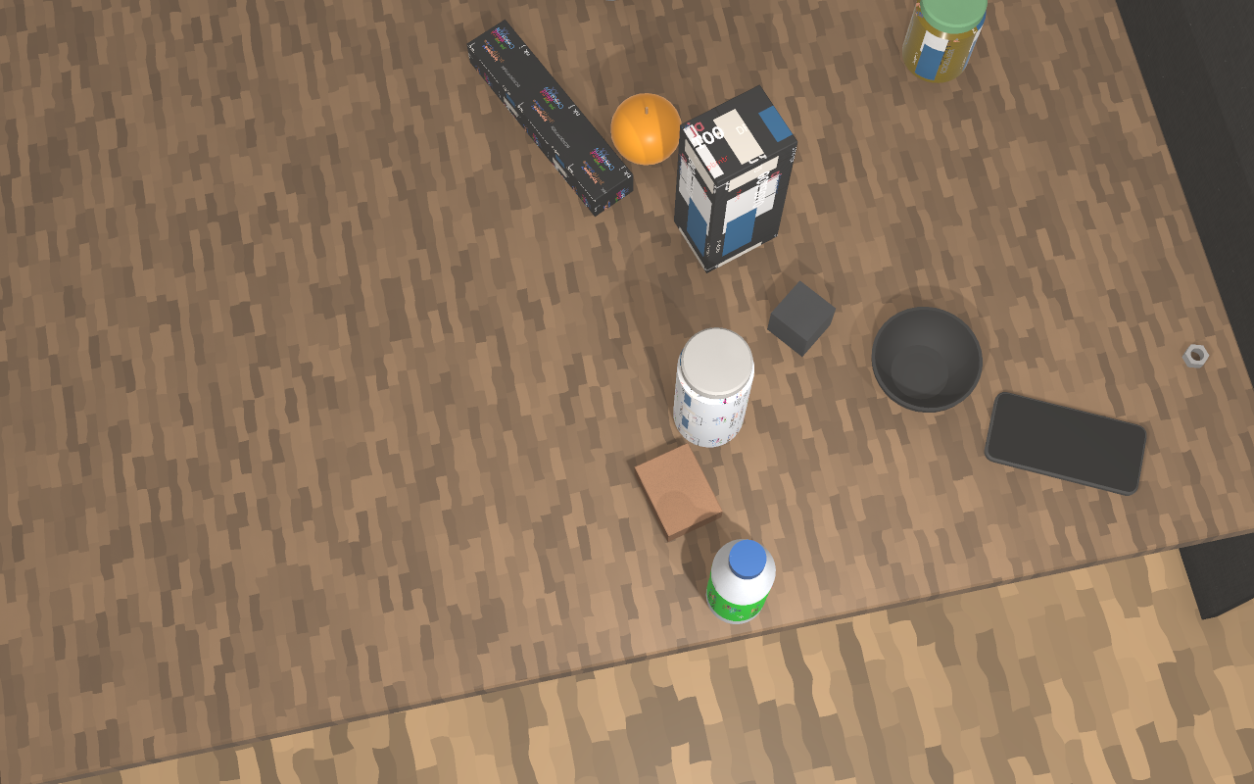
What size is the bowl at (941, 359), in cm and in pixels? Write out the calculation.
Real span ≈ 9.9 cm
Endpoints: (872, 359), (982, 359)
Span in the image = 982 − 872 = 110 px
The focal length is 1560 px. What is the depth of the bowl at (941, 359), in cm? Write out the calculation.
Depth = focal length × real span ÷ span in the image = 1560 × 9.9 ÷ 110 = 140.4 cm
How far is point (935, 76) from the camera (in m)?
1.535
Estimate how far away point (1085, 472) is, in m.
1.417
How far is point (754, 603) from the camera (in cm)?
129.6
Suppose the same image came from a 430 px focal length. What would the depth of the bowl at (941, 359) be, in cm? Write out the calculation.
Depth = focal length × real span ÷ span in the image = 430 × 9.9 ÷ 110 = 38.7 cm
